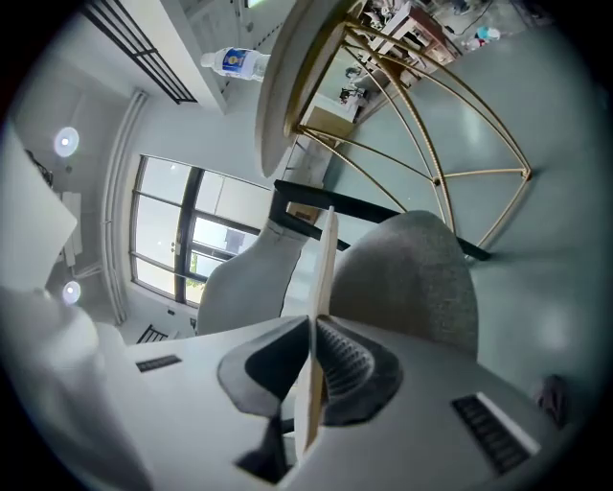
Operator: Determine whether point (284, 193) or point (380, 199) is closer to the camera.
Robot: Point (284, 193) sits closer.
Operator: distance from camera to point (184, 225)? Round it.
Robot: It's about 8 feet away.
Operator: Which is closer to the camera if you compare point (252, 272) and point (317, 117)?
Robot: Point (252, 272) is in front.
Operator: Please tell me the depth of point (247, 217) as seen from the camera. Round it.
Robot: I'd estimate 10 feet.
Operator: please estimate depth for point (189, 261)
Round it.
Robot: Its depth is about 9 feet.
